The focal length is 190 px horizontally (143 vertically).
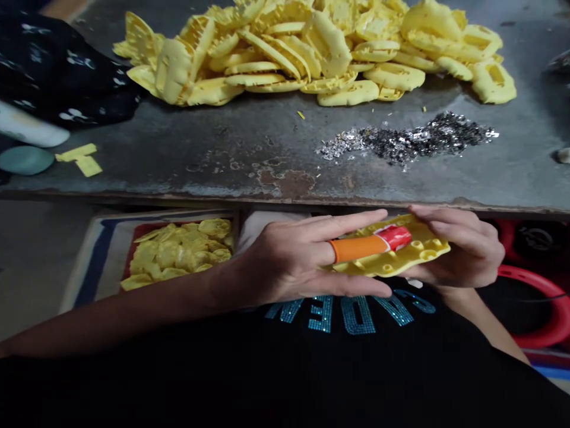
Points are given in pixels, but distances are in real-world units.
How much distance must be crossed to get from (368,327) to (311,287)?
61mm

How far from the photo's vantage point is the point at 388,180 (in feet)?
0.907

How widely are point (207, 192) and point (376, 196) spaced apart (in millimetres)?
273

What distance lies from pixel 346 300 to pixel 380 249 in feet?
0.231

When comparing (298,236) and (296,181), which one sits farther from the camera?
(296,181)

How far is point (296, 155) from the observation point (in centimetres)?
33.4

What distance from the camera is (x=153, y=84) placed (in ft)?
1.338

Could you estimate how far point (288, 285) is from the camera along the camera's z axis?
5.28 inches

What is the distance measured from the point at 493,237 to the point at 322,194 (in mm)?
221

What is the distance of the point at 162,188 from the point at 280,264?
334 millimetres

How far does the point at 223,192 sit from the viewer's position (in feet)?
1.137

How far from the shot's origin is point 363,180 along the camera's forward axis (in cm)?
28.7

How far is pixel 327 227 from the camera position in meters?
0.143

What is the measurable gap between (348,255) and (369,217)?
0.052 m

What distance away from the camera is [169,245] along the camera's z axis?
828 mm

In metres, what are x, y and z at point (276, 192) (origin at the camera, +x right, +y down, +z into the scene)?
(-0.012, -0.045, 0.318)

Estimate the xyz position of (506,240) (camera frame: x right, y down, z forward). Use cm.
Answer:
(71.0, 11.7, 46.9)

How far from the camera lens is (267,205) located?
0.403m

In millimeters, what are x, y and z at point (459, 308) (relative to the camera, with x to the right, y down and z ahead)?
(182, 134, 166)
